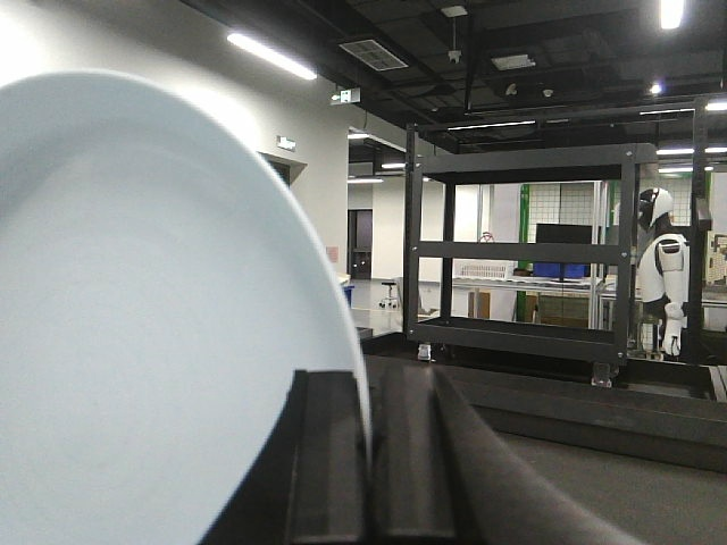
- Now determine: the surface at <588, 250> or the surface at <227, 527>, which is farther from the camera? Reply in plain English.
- Of the surface at <588, 250> and the surface at <227, 527>, the more remote from the camera is the surface at <588, 250>.
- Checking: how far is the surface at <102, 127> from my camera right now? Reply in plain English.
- The distance between the lens and the surface at <102, 127> is 6.0 in.
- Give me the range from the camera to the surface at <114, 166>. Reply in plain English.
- The depth at the surface at <114, 166> is 6.2 in.
